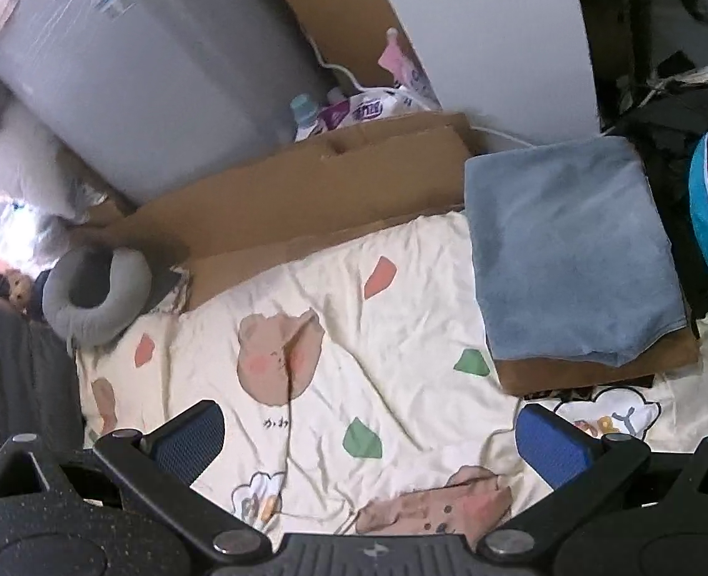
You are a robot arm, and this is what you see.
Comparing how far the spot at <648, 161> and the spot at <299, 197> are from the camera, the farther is the spot at <299, 197>.
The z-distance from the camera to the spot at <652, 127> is 544mm.
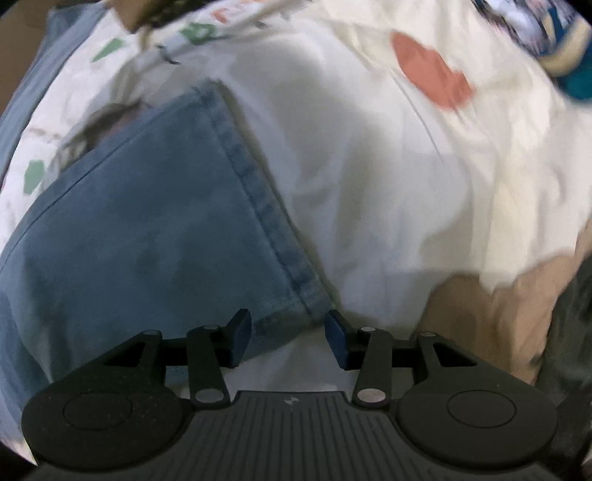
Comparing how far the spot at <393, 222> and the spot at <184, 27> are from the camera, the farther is the spot at <184, 27>.
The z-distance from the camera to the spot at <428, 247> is 155mm.
